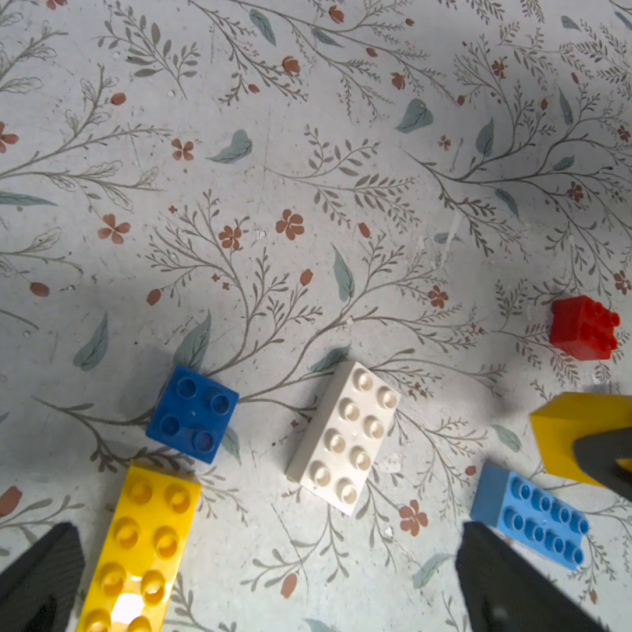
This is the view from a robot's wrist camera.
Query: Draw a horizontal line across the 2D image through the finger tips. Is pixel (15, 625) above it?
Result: Nope.
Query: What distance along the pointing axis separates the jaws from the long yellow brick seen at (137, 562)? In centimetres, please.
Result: About 4 centimetres.
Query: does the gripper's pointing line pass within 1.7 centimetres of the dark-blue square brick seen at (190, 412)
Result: Nope.
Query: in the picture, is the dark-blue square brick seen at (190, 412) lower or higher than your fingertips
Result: Higher.
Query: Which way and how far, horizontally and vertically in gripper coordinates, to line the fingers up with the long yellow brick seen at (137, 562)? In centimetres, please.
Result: Left by 5 centimetres and down by 7 centimetres.
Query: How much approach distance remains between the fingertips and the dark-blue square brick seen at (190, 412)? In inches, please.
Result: About 3 inches.
